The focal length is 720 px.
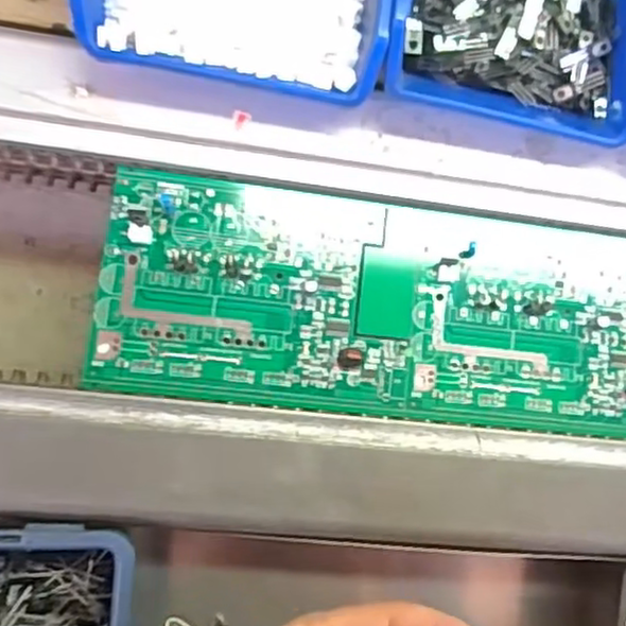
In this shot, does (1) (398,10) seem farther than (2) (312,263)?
No

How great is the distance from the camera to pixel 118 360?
312 millimetres

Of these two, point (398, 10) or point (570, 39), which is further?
point (570, 39)

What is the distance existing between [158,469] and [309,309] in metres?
0.090

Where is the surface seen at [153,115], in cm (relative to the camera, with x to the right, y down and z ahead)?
(-6.7, -8.5, 31.5)

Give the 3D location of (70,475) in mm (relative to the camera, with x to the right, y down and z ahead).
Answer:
(-93, 63, 295)

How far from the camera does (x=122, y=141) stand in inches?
12.50

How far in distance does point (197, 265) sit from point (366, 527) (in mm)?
132

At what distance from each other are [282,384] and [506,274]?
114mm

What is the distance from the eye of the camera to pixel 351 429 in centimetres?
30.6

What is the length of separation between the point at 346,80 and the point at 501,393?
0.153 metres

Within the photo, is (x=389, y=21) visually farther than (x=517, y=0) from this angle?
No

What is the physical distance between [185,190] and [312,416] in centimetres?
11.3

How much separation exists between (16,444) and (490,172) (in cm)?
22.7

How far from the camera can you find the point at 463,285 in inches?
12.71

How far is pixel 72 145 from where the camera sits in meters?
0.317

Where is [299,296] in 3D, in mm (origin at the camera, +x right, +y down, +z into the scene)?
(-5, -7, 319)

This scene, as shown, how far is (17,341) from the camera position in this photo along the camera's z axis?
41.5cm

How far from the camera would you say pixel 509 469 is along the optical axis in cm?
30.3

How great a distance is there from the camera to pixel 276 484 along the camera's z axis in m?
0.296

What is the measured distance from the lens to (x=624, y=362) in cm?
32.2
